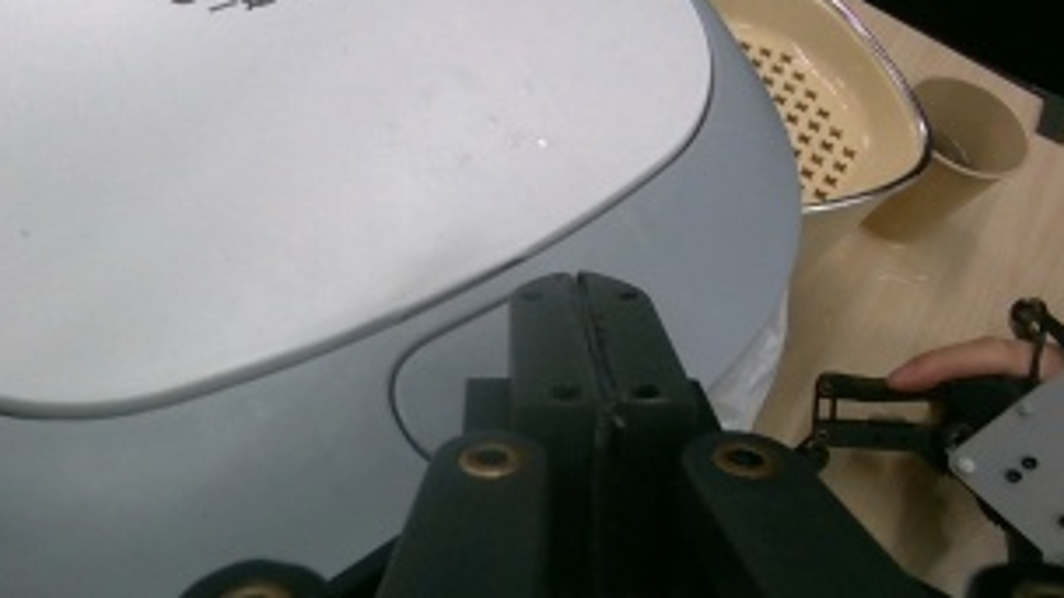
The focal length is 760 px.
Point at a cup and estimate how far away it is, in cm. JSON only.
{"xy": [978, 134], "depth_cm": 43.7}
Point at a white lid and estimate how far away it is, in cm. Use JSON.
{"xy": [148, 180], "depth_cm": 12.6}
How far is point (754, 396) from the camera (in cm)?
15.6
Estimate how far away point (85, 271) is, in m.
0.118
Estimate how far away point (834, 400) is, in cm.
35.1
